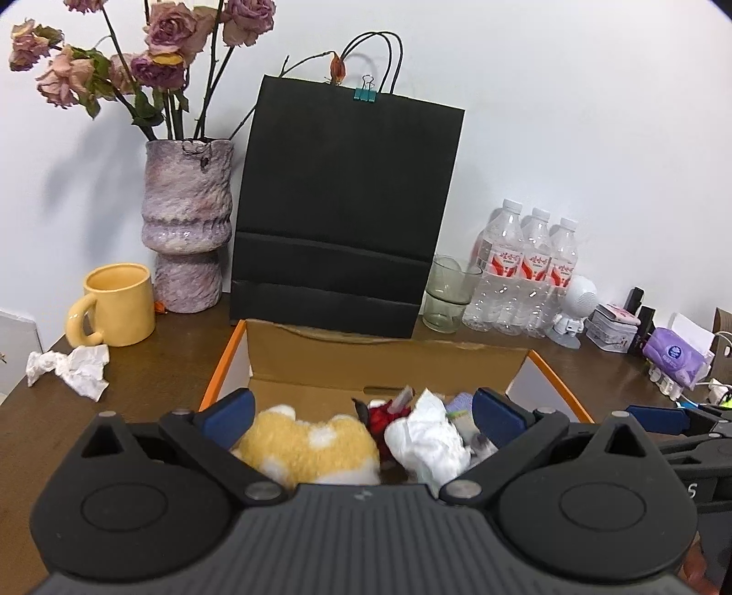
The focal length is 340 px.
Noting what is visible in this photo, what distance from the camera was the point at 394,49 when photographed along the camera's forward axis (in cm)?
40.7

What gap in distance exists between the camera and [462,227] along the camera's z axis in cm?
54.5

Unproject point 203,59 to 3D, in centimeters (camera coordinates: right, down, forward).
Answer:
(-24.9, -38.0, 38.2)

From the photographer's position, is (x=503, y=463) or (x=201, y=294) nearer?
(x=503, y=463)

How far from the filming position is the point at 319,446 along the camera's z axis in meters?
0.219

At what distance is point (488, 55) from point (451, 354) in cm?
46.8

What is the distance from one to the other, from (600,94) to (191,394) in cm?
80.0

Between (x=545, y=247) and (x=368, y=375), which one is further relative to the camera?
(x=545, y=247)

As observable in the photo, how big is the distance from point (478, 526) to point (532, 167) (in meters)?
0.594

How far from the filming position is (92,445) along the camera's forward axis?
0.210 feet

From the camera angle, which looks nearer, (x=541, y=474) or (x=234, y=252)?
(x=541, y=474)

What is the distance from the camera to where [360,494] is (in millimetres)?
58

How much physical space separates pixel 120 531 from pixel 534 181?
0.635m

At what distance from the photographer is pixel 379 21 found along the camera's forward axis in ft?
1.254

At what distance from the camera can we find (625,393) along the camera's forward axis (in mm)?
447

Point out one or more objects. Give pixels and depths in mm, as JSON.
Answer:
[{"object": "cardboard box", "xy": [389, 357], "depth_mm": 353}, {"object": "counter", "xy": [151, 366], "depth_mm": 329}, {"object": "crumpled tissue", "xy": [73, 368], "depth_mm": 261}, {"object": "plush toy", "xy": [311, 446], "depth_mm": 220}, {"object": "yellow mug", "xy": [116, 304], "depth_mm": 319}]

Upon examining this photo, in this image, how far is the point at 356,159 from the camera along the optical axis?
1.253 ft

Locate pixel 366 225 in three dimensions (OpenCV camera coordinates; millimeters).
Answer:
(2, -98, 413)
